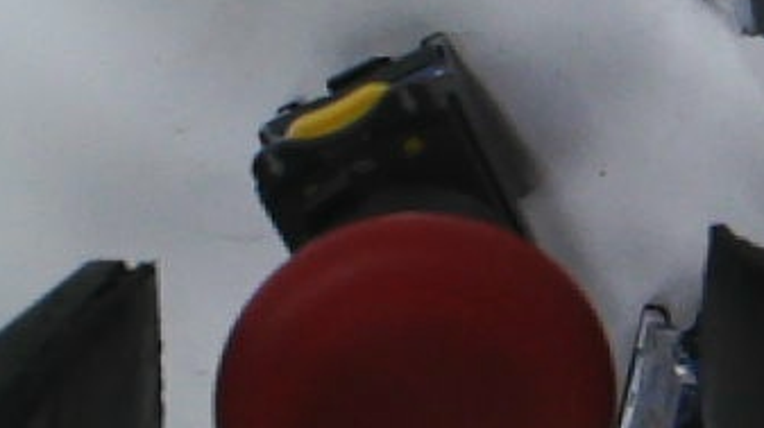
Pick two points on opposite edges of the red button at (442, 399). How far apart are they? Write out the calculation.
Physical size ≈ 3.8 cm
Edges: (216, 399), (613, 399)
Apparent size = 613 - 216 = 397 px
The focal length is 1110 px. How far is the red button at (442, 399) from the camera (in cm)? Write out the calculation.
Depth = focal length × physical size / apparent size = 1110 × 3.8 / 397 = 10.6 cm
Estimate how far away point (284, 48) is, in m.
0.173
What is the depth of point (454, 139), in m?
0.150
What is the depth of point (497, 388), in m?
0.104
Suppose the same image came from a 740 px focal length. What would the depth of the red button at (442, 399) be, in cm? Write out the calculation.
Depth = focal length × physical size / apparent size = 740 × 3.8 / 397 = 7.1 cm
